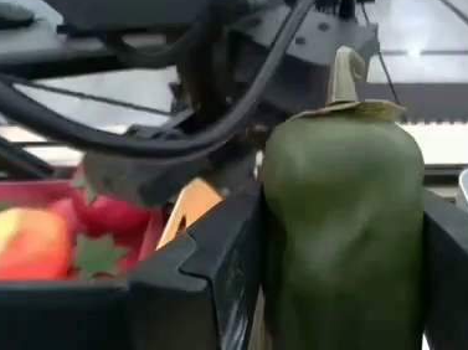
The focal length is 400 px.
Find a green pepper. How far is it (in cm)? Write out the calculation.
Pixel: (342, 168)
Endpoints: (266, 198), (421, 198)
Span in pixels = 421 - 266 = 155 px
Physical span ≈ 3.4 cm
Depth = focal length * physical span / span in pixels = 400 * 3.4 / 155 = 8.8 cm
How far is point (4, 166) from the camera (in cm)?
36.0
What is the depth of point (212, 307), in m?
0.063
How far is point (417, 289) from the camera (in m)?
0.085
